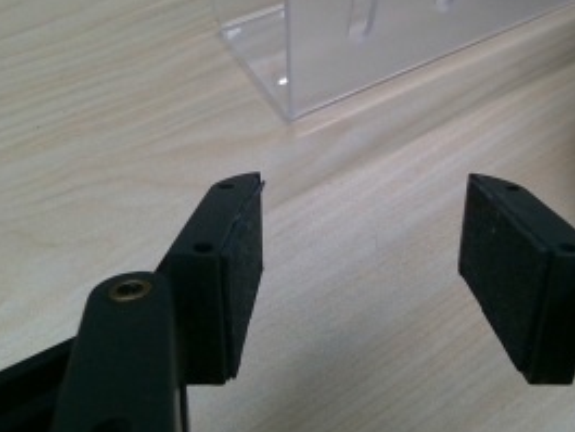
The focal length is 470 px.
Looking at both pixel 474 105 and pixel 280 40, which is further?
pixel 280 40

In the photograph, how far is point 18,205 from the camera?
16.4 centimetres

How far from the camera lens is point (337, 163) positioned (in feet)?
0.563

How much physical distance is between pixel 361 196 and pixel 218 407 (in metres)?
0.081

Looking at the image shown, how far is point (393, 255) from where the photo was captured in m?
0.152

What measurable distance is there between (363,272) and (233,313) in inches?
2.95

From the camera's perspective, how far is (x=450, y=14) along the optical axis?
17.9 centimetres

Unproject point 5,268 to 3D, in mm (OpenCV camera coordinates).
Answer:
(-86, 16, 152)

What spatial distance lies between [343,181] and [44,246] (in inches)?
3.92

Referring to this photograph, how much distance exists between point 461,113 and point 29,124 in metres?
0.165

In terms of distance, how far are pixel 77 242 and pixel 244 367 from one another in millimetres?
68

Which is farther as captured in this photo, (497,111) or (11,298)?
(497,111)

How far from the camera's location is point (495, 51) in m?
0.204

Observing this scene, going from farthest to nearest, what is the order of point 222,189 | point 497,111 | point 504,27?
point 504,27 > point 497,111 > point 222,189

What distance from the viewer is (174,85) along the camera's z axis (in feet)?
0.636

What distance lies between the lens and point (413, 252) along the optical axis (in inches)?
5.98

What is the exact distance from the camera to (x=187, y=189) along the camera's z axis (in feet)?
0.547

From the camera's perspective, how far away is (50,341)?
13.9 centimetres

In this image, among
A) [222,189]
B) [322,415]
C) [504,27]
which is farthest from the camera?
[504,27]

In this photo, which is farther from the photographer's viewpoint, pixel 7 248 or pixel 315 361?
pixel 7 248

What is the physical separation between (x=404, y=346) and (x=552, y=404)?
0.044 metres

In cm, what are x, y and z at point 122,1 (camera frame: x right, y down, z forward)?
(-7.5, -9.9, 22.4)

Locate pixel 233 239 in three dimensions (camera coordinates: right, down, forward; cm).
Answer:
(-0.9, 0.4, 8.3)
